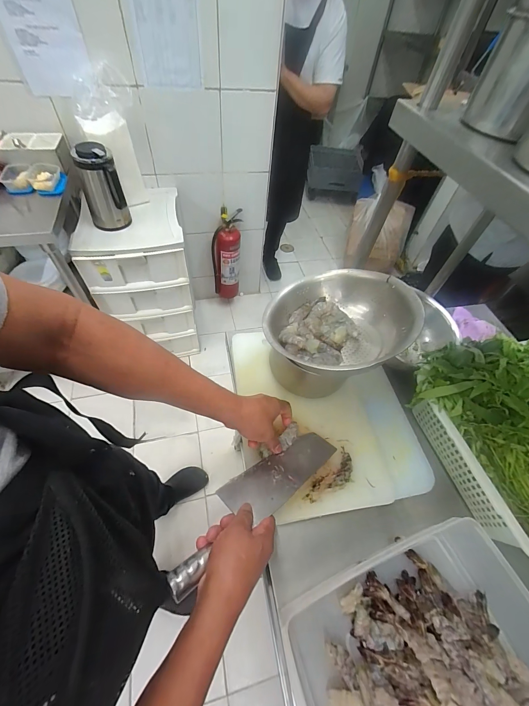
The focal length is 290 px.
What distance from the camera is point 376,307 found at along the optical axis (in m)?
0.55

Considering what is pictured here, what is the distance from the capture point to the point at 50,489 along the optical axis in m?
0.24

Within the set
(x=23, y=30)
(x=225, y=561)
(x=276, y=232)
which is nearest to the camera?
(x=225, y=561)

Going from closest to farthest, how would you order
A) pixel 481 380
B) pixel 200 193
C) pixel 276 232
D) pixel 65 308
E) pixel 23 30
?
1. pixel 65 308
2. pixel 481 380
3. pixel 23 30
4. pixel 200 193
5. pixel 276 232

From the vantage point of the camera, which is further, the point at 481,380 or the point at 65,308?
the point at 481,380

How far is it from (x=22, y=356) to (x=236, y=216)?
53.92 inches

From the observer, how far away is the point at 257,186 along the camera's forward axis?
4.596 feet

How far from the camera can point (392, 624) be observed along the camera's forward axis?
401 millimetres

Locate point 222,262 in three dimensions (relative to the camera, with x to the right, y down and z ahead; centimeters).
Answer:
(-22.4, -48.9, 156.0)

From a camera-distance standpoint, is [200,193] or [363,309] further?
[200,193]

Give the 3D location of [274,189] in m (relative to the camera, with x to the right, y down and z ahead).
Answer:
(0.050, -0.860, 1.521)

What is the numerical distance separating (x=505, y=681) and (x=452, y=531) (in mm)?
210

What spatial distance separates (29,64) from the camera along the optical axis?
3.079ft

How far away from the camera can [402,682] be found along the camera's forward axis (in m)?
0.37

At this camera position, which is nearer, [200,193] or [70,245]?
[70,245]

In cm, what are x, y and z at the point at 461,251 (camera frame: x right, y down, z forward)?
(43.0, -22.2, 63.3)

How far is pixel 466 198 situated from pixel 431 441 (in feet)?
5.12

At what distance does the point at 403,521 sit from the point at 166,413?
1.19 metres

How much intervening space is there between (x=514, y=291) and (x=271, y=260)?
1.45 metres

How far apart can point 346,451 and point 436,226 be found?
1819mm

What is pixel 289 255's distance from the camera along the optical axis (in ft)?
7.26

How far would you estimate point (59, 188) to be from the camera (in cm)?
100.1

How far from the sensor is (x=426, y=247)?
6.298 ft
